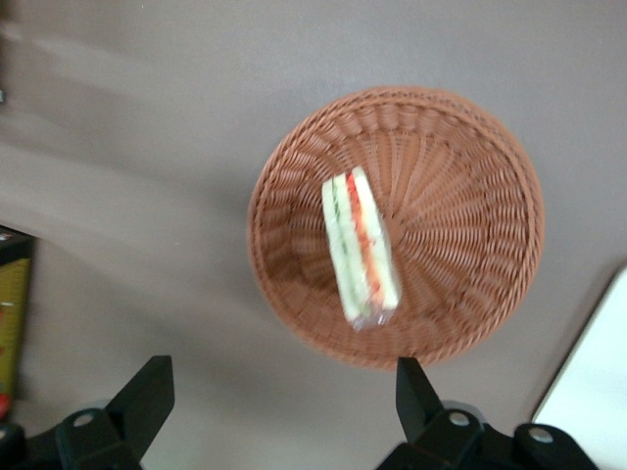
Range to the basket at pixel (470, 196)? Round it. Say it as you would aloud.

Forty centimetres

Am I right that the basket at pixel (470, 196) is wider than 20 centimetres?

Yes

